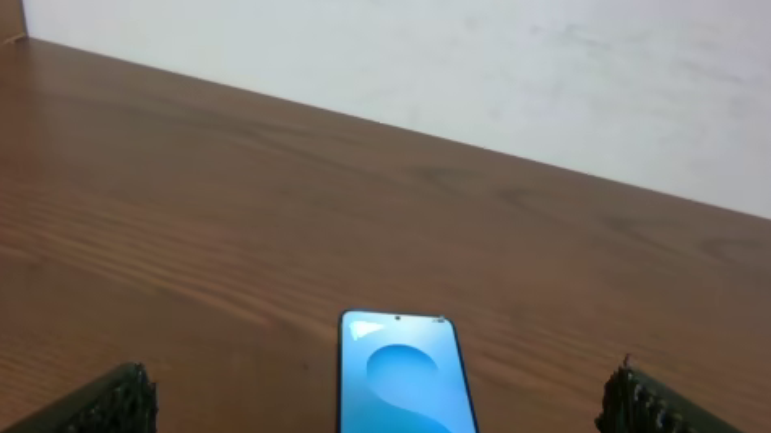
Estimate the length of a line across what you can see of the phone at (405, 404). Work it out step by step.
Actual size ~ 7.5 cm
Edge pixels: (338, 404), (471, 404)
Apparent size = 471 - 338 = 133 px
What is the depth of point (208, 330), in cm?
32.0
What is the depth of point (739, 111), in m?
0.56
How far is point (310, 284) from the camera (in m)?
0.37
